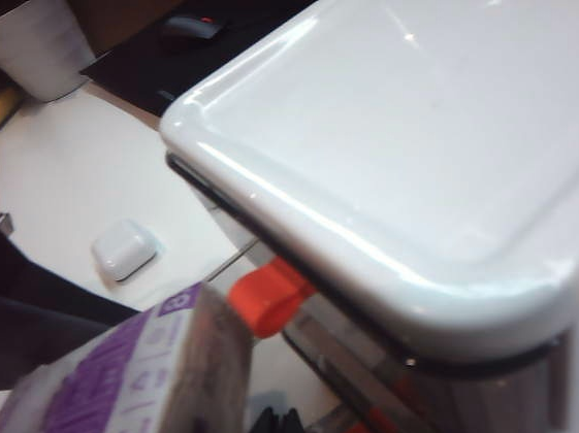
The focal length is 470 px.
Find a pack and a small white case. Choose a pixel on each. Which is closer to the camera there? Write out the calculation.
Pack: pixel (125, 407), depth ~ 10.4 cm
Small white case: pixel (125, 251), depth ~ 36.5 cm
Compare the depths: 10.4 < 36.5
Closer: pack
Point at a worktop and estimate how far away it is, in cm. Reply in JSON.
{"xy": [73, 186], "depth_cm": 52.5}
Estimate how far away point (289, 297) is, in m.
0.121
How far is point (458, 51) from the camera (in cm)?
11.5
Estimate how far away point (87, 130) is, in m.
0.630
